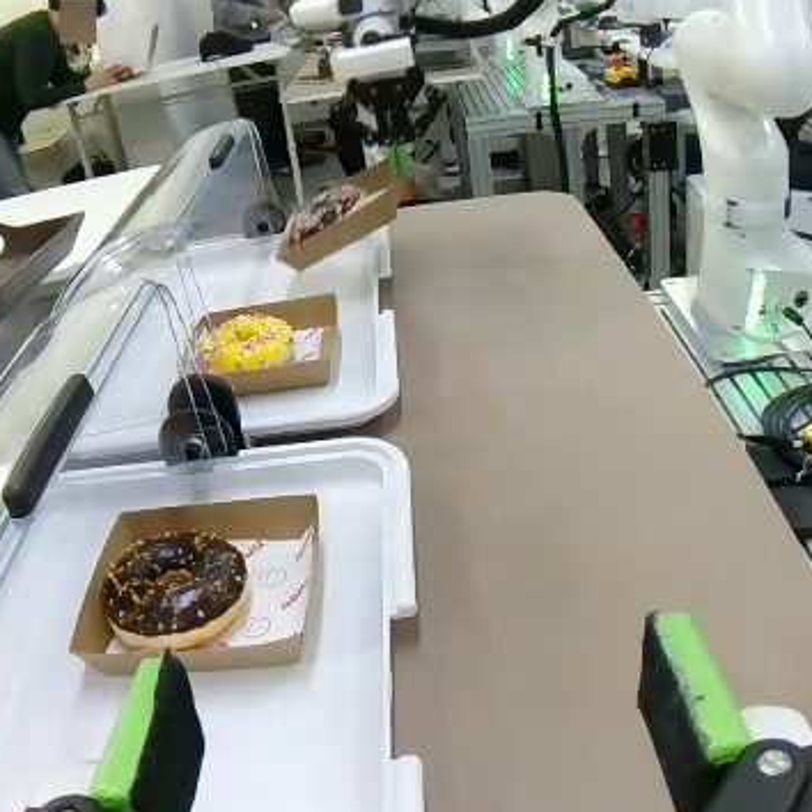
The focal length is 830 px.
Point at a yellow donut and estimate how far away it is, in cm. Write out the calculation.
Position in the image: (253, 340)
Edges: (200, 342), (292, 342)
Apparent size = 292 − 200 = 92 px
Physical size ≈ 8.5 cm
Distance = focal length × physical size ÷ apparent size = 830 × 8.5 ÷ 92 = 76.7 cm
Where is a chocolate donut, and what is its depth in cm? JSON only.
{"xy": [175, 590], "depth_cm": 49.2}
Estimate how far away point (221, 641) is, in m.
0.475
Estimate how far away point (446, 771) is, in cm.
39.3
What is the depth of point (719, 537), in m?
0.496
